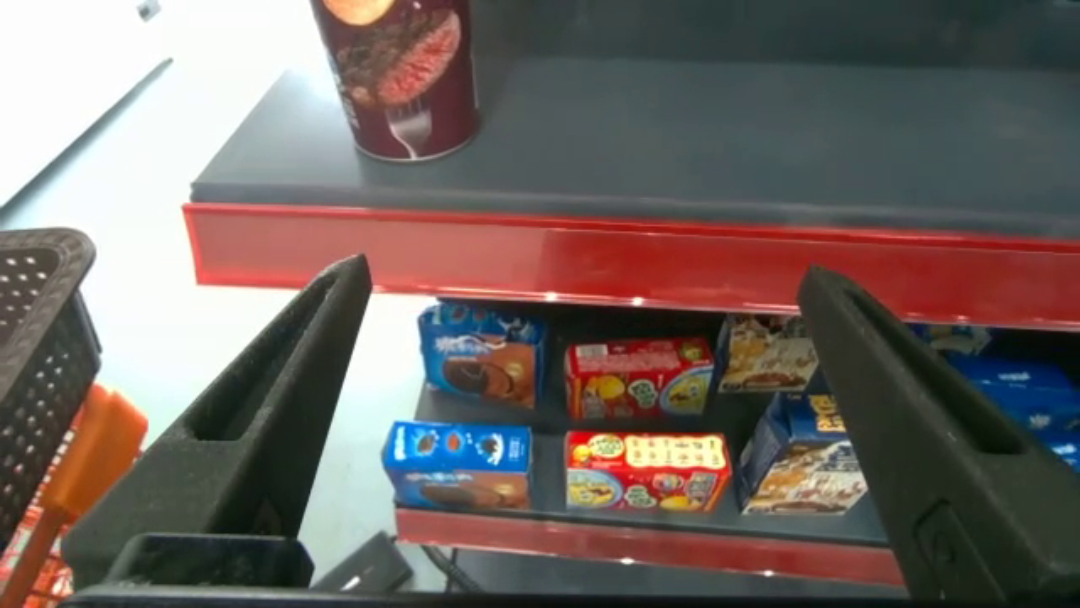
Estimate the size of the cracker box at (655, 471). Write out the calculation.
Actual span ≈ 14.6 cm
Endpoints: (567, 469), (729, 473)
Span in pixels = √((729 - 567)² + (473 - 469)²) = 162 px
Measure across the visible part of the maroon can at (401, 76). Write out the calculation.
Actual span ≈ 5.8 cm
Endpoints: (338, 82), (471, 71)
Span in pixels = √((471 - 338)² + (82 - 71)²) = 133 px
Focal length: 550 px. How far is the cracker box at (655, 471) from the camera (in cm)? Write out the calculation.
Depth = focal length × actual span / span in pixels = 550 × 14.6 / 162 = 49.6 cm
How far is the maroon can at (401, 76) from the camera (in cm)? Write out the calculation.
Depth = focal length × actual span / span in pixels = 550 × 5.8 / 133 = 24.0 cm
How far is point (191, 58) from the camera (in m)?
2.311
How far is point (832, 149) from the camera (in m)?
0.260
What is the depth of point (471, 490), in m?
0.524
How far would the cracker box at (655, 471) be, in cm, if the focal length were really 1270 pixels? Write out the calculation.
Depth = focal length × actual span / span in pixels = 1270 × 14.6 / 162 = 114.5 cm
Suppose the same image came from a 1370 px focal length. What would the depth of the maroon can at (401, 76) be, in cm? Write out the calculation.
Depth = focal length × actual span / span in pixels = 1370 × 5.8 / 133 = 59.7 cm
